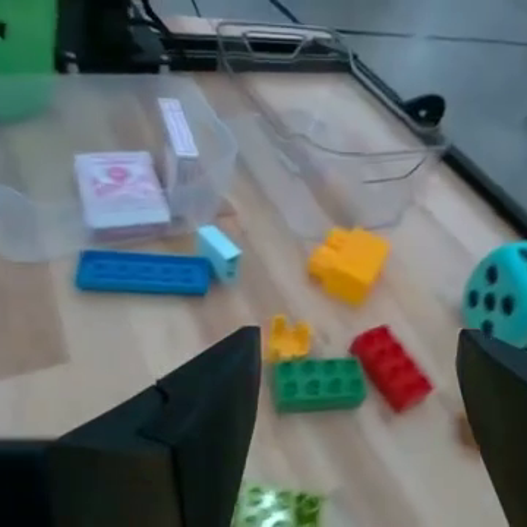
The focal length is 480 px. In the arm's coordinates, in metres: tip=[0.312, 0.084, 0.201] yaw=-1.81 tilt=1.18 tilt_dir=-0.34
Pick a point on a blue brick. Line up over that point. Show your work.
Blue brick: at (142, 274)
Where the gripper would land: below the picture
Error right in the picture ≈ -0.101 m
Error up in the picture ≈ 0.197 m
Picture right, in the arm's axes = (cos(yaw), sin(yaw)) = (cos(-1.81), sin(-1.81)) = (-0.237, -0.972)
Picture up, in the arm's axes = (-sin(yaw), cos(yaw)) = (0.972, -0.237)
Move = error right × picture right + error up × picture up = -0.101 × (-0.237, -0.972) + 0.197 × (0.972, -0.237) = (0.215, 0.051) m
Target = tip + move = (0.312, 0.084) + (0.215, 0.051) = (0.527, 0.135) m
Length of the move = √(0.215² + 0.051²) = 0.221 m
Already lined up (within 0.02 m)? 0.221 ≥ 0.02, so no
